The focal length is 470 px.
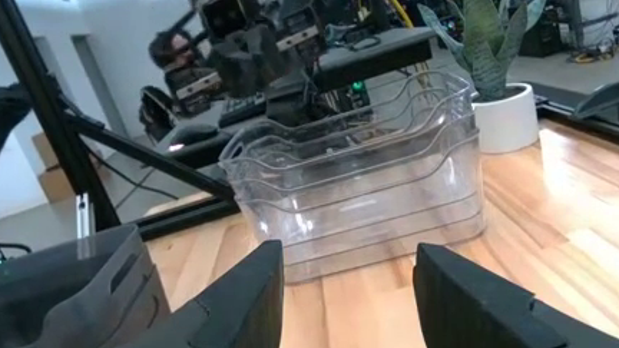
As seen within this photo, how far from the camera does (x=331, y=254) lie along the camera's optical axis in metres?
0.475

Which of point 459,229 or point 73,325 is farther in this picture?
point 459,229

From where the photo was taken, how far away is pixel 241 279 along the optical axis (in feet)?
0.270

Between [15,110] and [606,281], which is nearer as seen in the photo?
[606,281]

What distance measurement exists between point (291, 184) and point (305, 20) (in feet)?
0.660

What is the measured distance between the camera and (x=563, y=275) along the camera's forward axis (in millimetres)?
373

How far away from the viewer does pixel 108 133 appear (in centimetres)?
70.8

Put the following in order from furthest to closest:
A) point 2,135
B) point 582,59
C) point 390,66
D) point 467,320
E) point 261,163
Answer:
1. point 582,59
2. point 390,66
3. point 2,135
4. point 261,163
5. point 467,320

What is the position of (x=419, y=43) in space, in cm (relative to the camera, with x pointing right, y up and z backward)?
(24.1, 28.7, -102.1)

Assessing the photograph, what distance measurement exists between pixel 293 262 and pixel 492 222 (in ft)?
0.696

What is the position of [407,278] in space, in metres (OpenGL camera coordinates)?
(0.093, -0.099, -0.439)

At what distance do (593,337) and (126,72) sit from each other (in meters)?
4.641

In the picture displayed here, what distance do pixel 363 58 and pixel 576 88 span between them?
8.615 feet

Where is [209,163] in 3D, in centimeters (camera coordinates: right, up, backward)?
(-21.6, 2.2, -100.9)

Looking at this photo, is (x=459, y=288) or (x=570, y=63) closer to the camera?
(x=459, y=288)

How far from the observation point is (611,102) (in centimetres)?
62.0

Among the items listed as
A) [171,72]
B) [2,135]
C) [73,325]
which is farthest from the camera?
[2,135]

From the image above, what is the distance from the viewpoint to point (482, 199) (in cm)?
45.6

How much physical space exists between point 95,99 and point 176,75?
415.7cm

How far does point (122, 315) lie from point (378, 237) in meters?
0.245

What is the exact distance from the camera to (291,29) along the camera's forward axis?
0.526 metres

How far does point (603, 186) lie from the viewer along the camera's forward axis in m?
0.479

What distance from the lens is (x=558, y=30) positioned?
3676 mm
